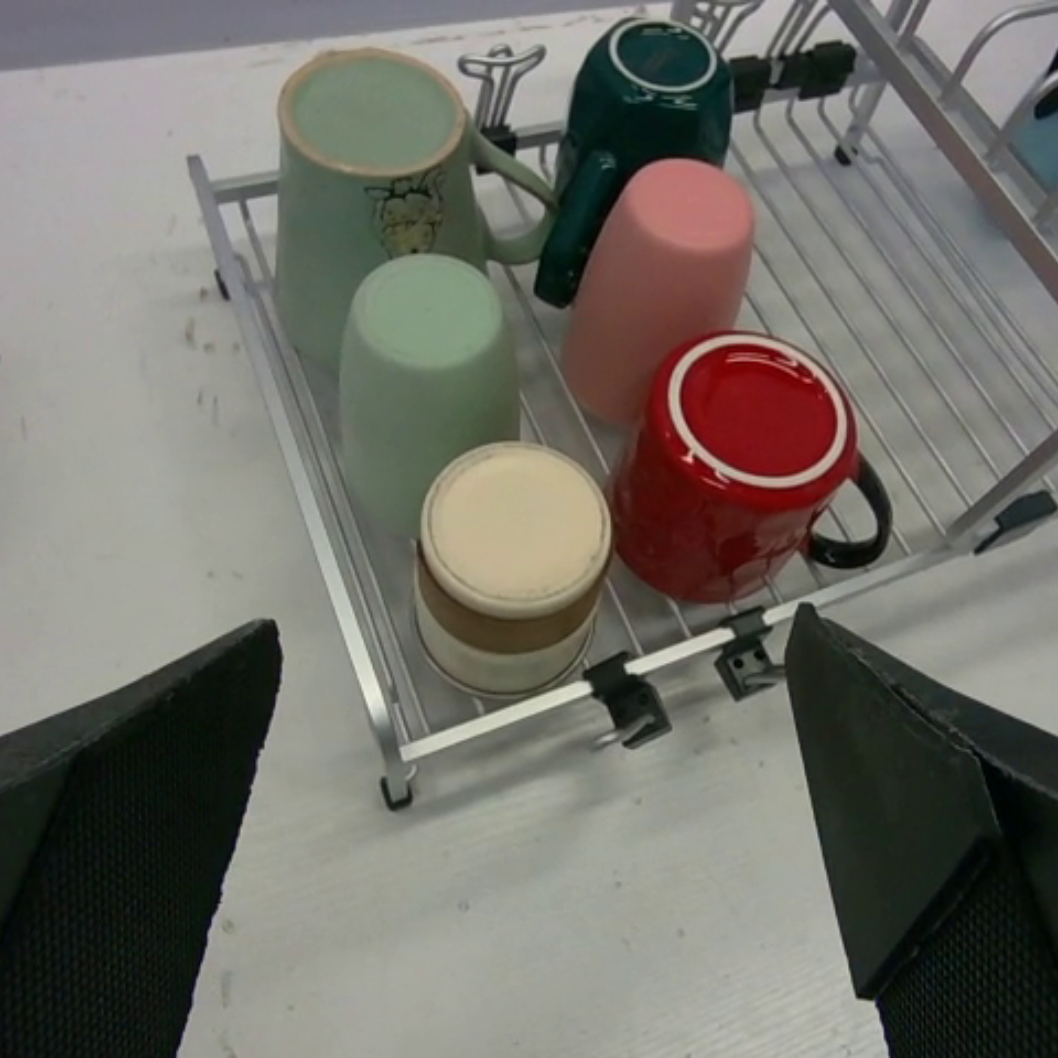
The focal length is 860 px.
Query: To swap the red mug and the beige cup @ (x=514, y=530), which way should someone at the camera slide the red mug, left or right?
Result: left
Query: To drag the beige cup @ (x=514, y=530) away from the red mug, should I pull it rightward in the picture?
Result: no
